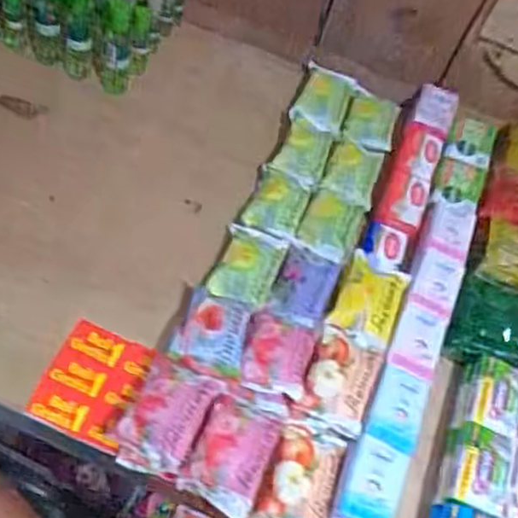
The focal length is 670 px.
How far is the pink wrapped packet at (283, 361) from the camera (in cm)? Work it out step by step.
Edges: (287, 318), (264, 393)
True size ≈ 7.7 cm
Apparent size = sqrt((287 - 264)^2 + (393 - 318)^2) = 78 px
Distance from the camera = focal length * true size / apparent size = 670 * 7.7 / 78 = 66.1 cm
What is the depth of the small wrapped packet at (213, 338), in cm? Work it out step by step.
Edges: (226, 299), (196, 371)
True size ≈ 7.6 cm
Apparent size = sqrt((226 - 196)^2 + (371 - 299)^2) = 78 px
Distance from the camera = focal length * true size / apparent size = 670 * 7.6 / 78 = 65.3 cm
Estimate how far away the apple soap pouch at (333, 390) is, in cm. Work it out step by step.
Edges: (354, 336), (322, 427)
True size ≈ 9.5 cm
Apparent size = sqrt((354 - 322)^2 + (427 - 336)^2) = 96 px
Distance from the camera = focal length * true size / apparent size = 670 * 9.5 / 96 = 66.3 cm
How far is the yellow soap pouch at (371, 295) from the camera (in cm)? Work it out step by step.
Edges: (359, 251), (327, 331)
True size ≈ 9.2 cm
Apparent size = sqrt((359 - 327)^2 + (331 - 251)^2) = 86 px
Distance from the camera = focal length * true size / apparent size = 670 * 9.2 / 86 = 71.7 cm
